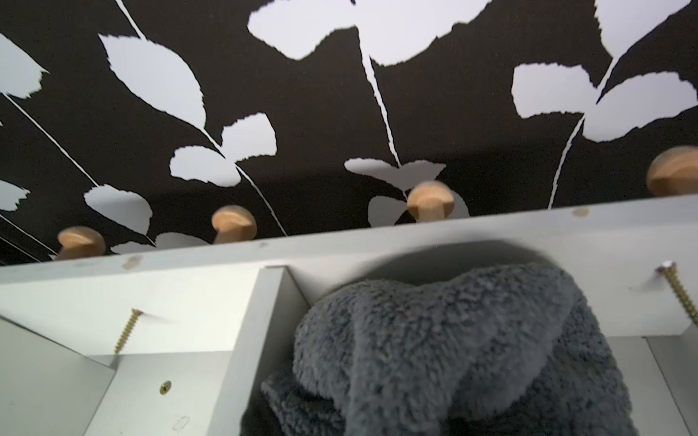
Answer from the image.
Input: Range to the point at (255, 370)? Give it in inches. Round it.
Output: Roughly 4 in.
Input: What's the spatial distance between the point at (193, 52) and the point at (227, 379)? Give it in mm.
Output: Roughly 299 mm in a straight line.
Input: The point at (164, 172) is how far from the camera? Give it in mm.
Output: Depth: 441 mm.
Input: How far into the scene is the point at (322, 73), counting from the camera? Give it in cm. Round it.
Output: 31 cm, roughly.
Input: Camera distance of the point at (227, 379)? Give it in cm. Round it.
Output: Estimated at 11 cm.
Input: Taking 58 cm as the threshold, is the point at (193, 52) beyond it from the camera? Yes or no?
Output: no
